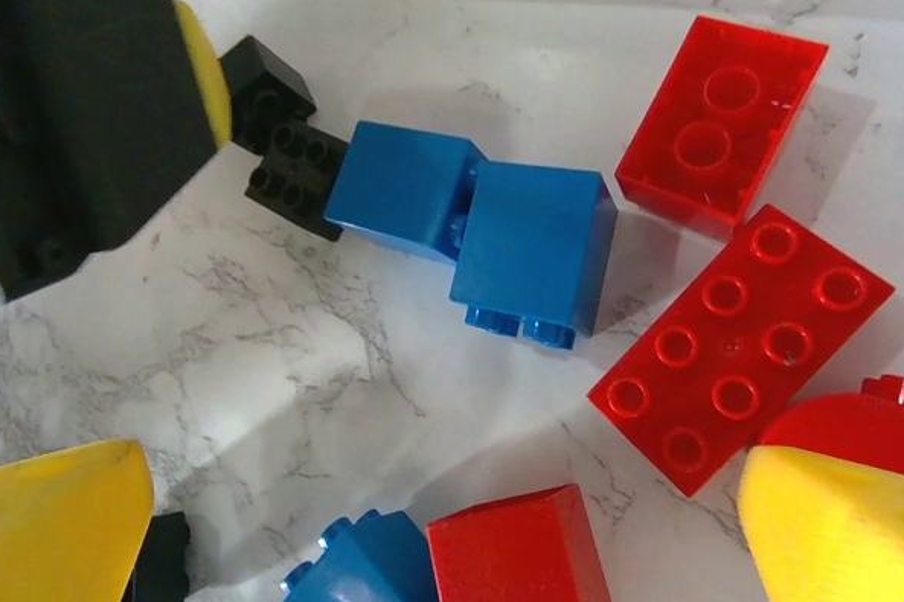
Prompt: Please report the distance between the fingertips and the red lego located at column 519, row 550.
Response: Approximately 5.2 centimetres.

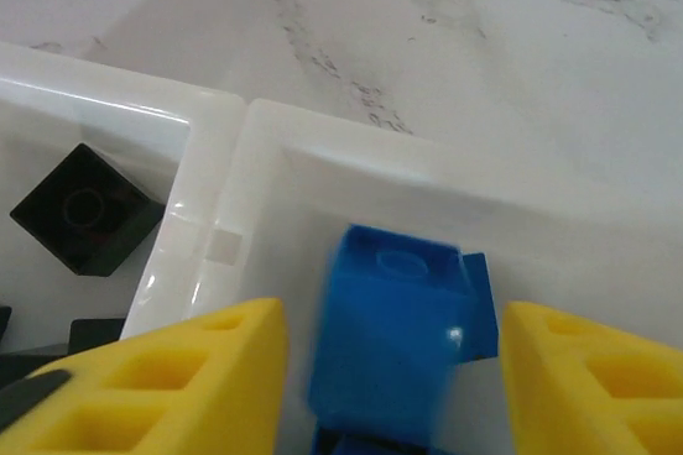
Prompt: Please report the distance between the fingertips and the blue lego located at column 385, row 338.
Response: Approximately 2.1 centimetres.

